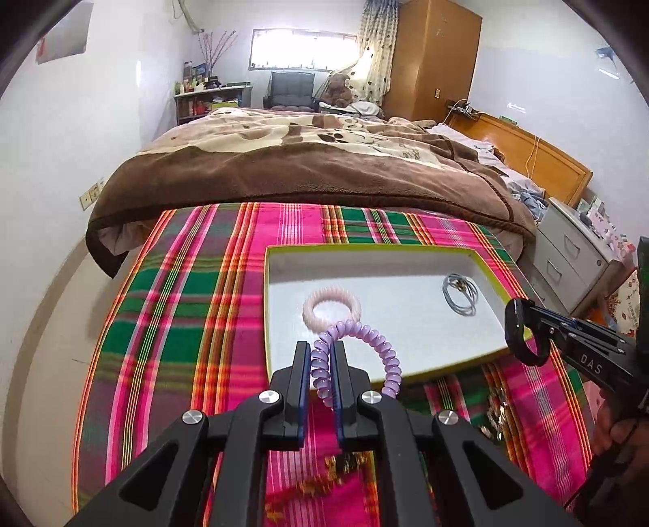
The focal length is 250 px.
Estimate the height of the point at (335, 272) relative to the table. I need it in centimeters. It's 0.0 centimeters up.
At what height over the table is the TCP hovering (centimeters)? The drop is 7.4 centimeters.
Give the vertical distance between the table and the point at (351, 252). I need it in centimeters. It's 2.3 centimeters up.
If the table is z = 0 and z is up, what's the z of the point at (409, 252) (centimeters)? Its height is 2.4 centimeters.
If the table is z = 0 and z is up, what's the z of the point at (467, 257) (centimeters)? It's 2.1 centimeters up.
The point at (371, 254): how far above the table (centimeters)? Its height is 2.0 centimeters.
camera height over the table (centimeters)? It's 19.2 centimeters up.
